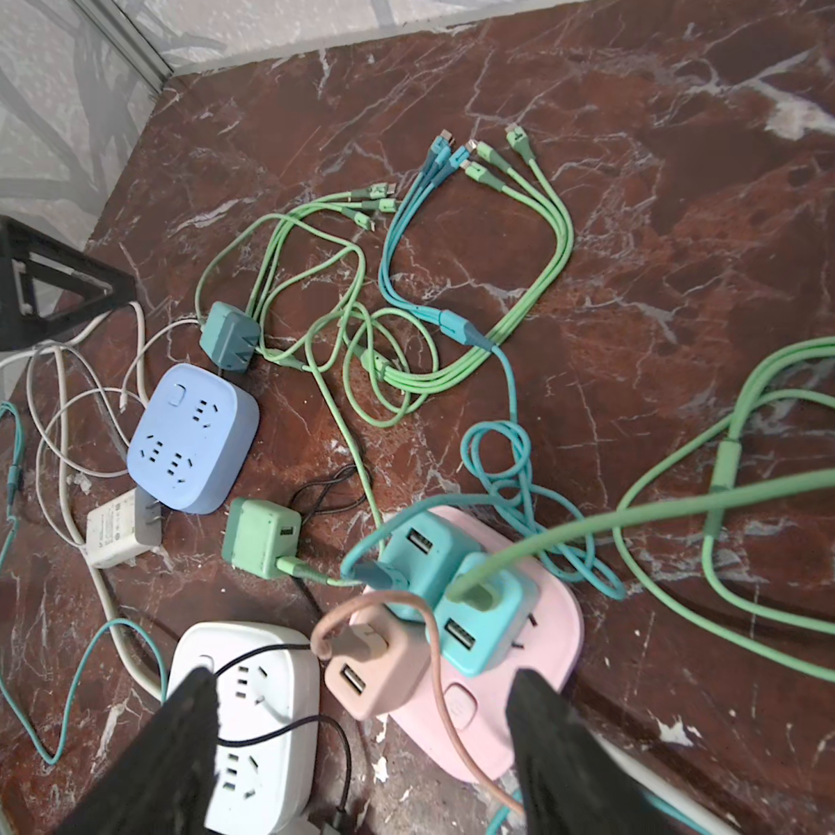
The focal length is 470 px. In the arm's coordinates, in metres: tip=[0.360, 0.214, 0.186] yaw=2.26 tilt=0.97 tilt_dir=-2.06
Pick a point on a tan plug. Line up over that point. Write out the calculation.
Tan plug: pixel (375, 664)
Going straight down, the gripper lands at: (484, 661)
Gap right in the picture ≈ -0.045 m
Gap up in the picture ≈ -0.002 m
Picture right, in the arm's axes = (cos(yaw), sin(yaw)) = (cos(2.26), sin(2.26)) = (-0.636, 0.772)
Picture up, in the arm's axes = (-sin(yaw), cos(yaw)) = (-0.772, -0.636)
Move = gap right × picture right + gap up × picture up = -0.045 × (-0.636, 0.772) + (-0.002) × (-0.772, -0.636) = (0.030, -0.033) m
Goal = tip + move = (0.360, 0.214) + (0.030, -0.033) = (0.390, 0.181) m
Length of the move = √(0.030² + (-0.033)²) = 0.045 m
Lined up before moving (within 0.02 m)? 0.045 ≥ 0.02, so no
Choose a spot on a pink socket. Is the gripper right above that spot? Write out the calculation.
Pink socket: pixel (473, 732)
Going straight down, the gripper lands at: (484, 661)
Gap right in the picture ≈ -0.020 m
Gap up in the picture ≈ -0.029 m
Picture right, in the arm's axes = (cos(yaw), sin(yaw)) = (cos(2.26), sin(2.26)) = (-0.636, 0.772)
Picture up, in the arm's axes = (-sin(yaw), cos(yaw)) = (-0.772, -0.636)
Move = gap right × picture right + gap up × picture up = -0.020 × (-0.636, 0.772) + (-0.029) × (-0.772, -0.636) = (0.035, 0.003) m
Goal = tip + move = (0.360, 0.214) + (0.035, 0.003) = (0.395, 0.217) m
Length of the move = √(0.035² + 0.003²) = 0.035 m
Lined up (within 0.02 m)? 0.035 ≥ 0.02, so no
